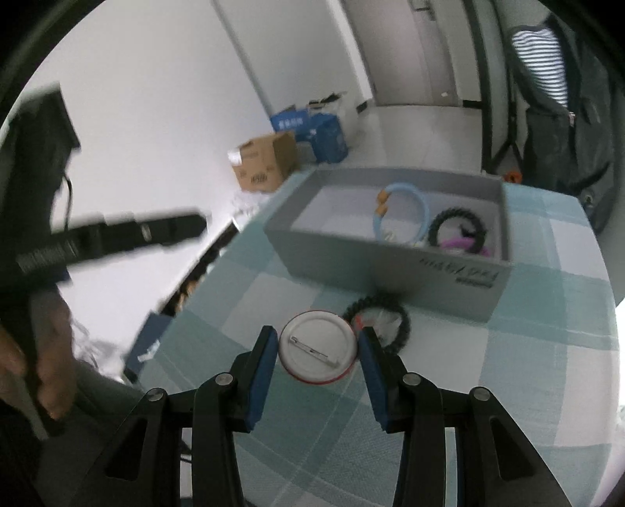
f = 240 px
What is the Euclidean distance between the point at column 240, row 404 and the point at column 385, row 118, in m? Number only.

2.114

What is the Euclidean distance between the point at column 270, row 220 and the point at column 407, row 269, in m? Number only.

0.115

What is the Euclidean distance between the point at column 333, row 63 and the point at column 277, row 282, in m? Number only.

2.080

